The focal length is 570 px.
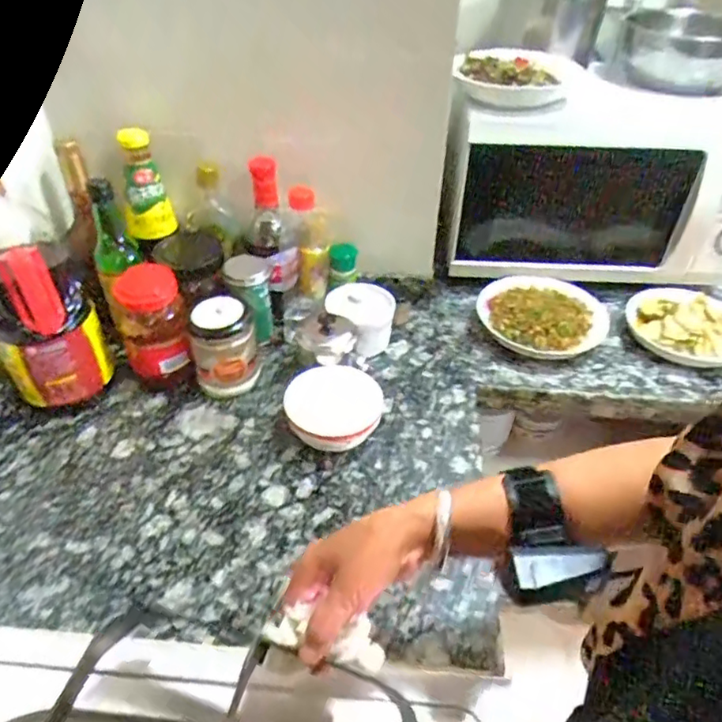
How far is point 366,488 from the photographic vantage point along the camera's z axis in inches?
25.99

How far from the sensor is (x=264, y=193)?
0.791 metres

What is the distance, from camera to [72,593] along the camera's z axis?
0.562m

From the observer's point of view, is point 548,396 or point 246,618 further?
point 548,396

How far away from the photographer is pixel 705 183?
2.576 feet

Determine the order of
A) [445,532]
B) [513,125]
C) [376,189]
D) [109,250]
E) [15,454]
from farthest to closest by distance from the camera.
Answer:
1. [376,189]
2. [513,125]
3. [109,250]
4. [15,454]
5. [445,532]

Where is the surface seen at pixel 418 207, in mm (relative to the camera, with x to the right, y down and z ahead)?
(103, -276, 1030)

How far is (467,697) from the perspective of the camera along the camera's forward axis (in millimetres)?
508

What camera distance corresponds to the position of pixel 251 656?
505 mm

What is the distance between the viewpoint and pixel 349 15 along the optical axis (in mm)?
803

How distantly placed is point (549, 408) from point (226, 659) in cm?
53.8

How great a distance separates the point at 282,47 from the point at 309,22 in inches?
3.47

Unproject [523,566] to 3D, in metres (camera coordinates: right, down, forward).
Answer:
(0.108, 0.137, 0.382)

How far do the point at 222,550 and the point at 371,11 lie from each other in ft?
2.303

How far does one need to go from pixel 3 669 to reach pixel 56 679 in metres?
0.052

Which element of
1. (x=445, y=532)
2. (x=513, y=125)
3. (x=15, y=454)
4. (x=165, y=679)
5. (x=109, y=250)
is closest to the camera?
(x=445, y=532)

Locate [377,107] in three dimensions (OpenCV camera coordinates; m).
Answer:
(0.026, -0.389, 0.884)

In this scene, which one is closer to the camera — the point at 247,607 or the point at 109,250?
the point at 247,607

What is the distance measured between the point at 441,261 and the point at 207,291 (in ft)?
1.324

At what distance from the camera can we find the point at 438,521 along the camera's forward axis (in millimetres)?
413

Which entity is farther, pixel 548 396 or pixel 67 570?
pixel 548 396

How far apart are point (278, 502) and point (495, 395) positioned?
352 millimetres

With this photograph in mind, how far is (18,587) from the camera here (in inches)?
22.37
